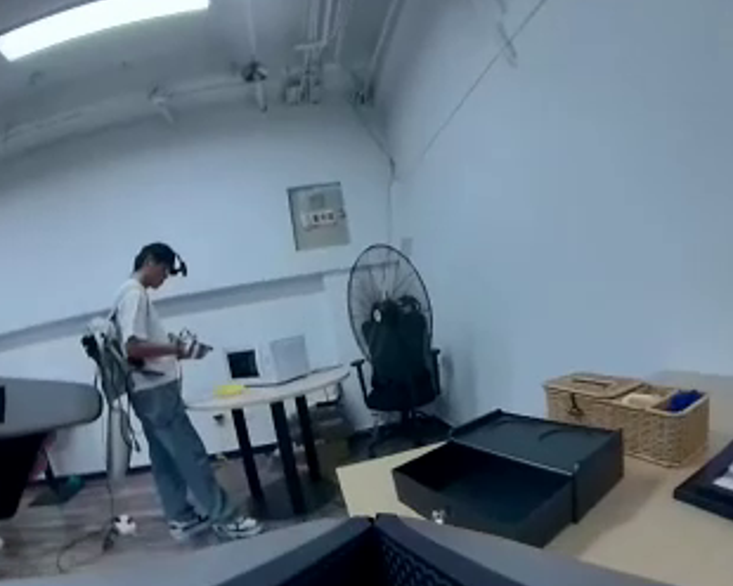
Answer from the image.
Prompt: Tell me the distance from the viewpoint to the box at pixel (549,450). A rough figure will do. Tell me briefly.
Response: The distance from the camera to the box at pixel (549,450) is 0.4 m.

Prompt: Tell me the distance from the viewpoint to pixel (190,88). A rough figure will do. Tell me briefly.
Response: The distance from the camera to pixel (190,88) is 2.6 m.

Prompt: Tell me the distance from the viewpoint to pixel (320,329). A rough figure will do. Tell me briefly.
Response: The distance from the camera to pixel (320,329) is 2.9 m.

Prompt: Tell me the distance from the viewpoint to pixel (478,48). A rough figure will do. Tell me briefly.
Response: The distance from the camera to pixel (478,48) is 1.6 m.

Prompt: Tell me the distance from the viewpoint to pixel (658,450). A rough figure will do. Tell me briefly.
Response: The distance from the camera to pixel (658,450) is 0.4 m.

